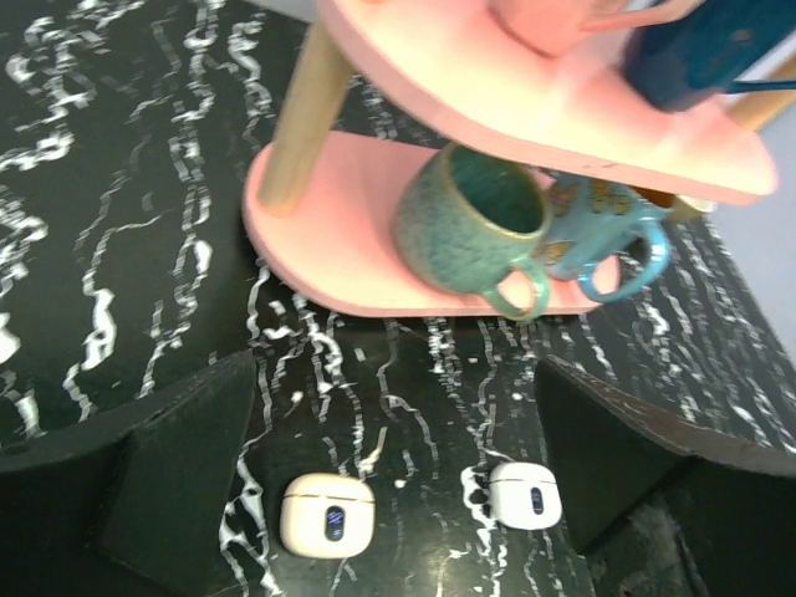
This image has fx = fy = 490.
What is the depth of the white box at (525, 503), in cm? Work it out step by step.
Actual span ≈ 4.4 cm
Edges: (525, 463), (525, 529)
Apparent span = 529 - 463 = 66 px
Distance from the camera = focal length × actual span / apparent span = 490 × 4.4 / 66 = 32.7 cm
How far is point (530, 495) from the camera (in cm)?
33.8
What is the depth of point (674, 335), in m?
0.565
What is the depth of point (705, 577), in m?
0.070
